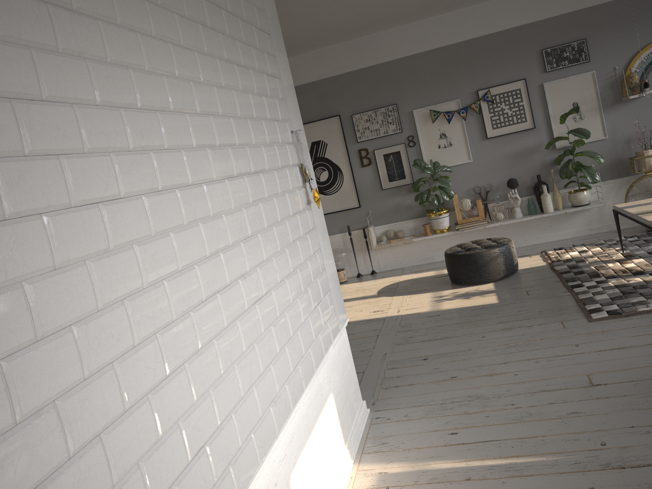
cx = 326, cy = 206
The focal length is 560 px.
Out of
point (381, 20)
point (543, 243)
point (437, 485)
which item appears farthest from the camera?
point (543, 243)

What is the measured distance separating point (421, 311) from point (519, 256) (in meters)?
1.86

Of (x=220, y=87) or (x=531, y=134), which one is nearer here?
(x=220, y=87)

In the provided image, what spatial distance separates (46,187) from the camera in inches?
46.3

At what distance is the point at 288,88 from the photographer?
3157 millimetres

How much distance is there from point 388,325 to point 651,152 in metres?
3.74

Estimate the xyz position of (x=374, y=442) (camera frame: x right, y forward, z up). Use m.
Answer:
(0.26, 3.06, -1.28)

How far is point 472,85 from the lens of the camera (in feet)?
22.7

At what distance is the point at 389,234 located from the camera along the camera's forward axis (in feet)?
23.7

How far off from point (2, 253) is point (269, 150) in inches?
65.3

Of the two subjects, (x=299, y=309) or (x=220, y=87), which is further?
(x=299, y=309)

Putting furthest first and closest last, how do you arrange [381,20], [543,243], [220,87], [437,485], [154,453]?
[543,243] → [381,20] → [437,485] → [220,87] → [154,453]

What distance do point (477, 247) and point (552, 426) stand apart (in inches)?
123

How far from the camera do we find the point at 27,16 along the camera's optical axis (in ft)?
4.03

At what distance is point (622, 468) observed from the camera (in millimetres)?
2376

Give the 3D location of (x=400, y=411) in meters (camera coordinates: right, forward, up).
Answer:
(0.44, 3.35, -1.22)

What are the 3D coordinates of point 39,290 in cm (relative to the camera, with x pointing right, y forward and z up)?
(-56, 110, -16)

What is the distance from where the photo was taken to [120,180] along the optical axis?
144cm

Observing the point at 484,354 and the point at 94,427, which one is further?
the point at 484,354

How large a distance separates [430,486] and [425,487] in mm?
27

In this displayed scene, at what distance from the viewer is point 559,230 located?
688 cm

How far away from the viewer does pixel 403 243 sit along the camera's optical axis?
7028 millimetres

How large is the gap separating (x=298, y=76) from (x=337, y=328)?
489 cm
